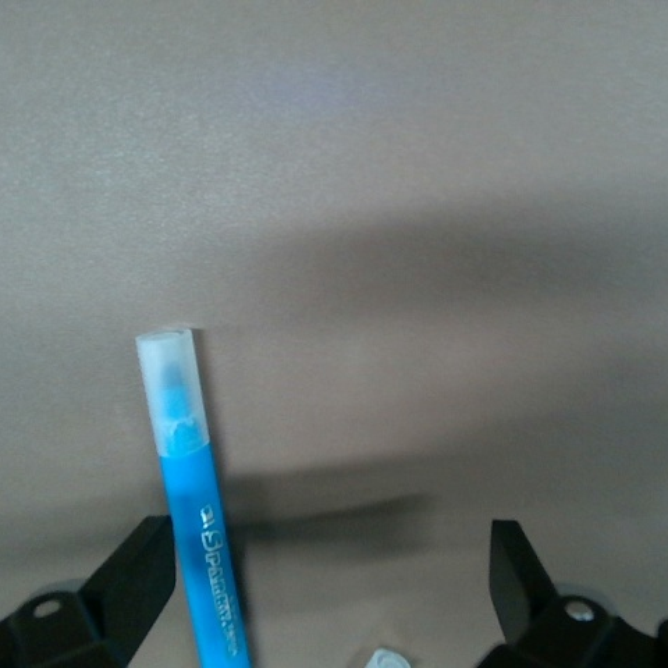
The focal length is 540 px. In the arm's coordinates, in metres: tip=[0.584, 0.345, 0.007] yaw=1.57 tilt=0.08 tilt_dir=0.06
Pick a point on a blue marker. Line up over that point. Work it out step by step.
Blue marker: pixel (194, 500)
Where the gripper would land: (339, 512)
Offset right in the picture ≈ -0.043 m
Offset up in the picture ≈ 0.011 m
Picture right, in the arm's axes = (cos(yaw), sin(yaw)) = (cos(1.57), sin(1.57)) = (0.001, 1.000)
Picture up, in the arm's axes = (-sin(yaw), cos(yaw)) = (-1.000, 0.001)
Move = offset right · picture right + offset up · picture up = -0.043 · (0.001, 1.000) + 0.011 · (-1.000, 0.001) = (-0.011, -0.043) m
Goal = tip + move = (0.584, 0.345) + (-0.011, -0.043) = (0.573, 0.302) m
Length of the move = √((-0.011)² + (-0.043)²) = 0.044 m
Lined up already (within 0.02 m)? 0.044 ≥ 0.02, so no
